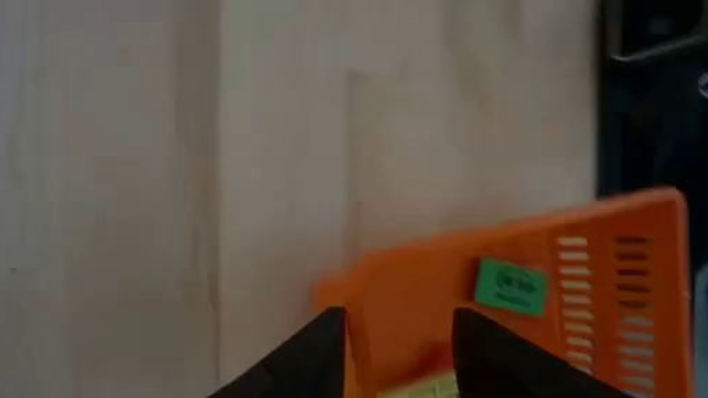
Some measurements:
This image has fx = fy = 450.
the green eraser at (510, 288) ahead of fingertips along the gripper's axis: 0.09 m
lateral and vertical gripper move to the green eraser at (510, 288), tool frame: Right by 0.05 m and down by 0.03 m
